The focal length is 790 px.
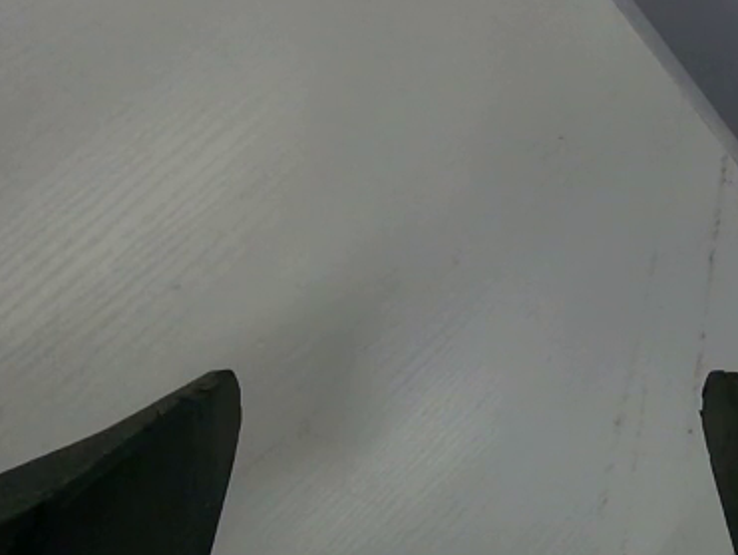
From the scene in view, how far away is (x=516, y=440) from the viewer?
283mm

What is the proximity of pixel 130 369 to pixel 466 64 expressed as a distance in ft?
0.514

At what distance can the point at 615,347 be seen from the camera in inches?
11.60

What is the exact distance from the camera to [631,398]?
0.965ft

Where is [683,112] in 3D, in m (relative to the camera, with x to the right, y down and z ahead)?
(0.129, -0.068, 0.308)

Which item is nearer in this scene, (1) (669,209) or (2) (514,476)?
(2) (514,476)

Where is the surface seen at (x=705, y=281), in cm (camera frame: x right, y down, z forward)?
(13.7, 0.2, 30.5)

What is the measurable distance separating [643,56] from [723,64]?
4.5cm

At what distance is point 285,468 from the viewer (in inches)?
10.45

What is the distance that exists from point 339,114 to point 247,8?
1.80 inches

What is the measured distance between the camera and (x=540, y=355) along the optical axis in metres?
0.288

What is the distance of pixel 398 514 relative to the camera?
273 mm

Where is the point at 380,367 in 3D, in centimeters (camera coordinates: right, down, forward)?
(0.5, 3.1, 27.4)

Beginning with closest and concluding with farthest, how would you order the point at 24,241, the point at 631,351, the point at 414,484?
the point at 24,241 → the point at 414,484 → the point at 631,351

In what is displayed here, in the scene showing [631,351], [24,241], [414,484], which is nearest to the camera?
[24,241]

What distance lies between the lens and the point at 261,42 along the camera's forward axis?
27.2cm

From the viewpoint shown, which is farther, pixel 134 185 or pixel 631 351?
pixel 631 351

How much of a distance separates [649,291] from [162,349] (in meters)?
0.181

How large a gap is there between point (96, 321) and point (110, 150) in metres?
0.054

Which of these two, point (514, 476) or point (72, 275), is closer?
point (72, 275)

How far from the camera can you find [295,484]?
0.266 meters

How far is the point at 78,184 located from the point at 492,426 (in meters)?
0.159

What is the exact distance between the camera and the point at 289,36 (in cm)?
27.4
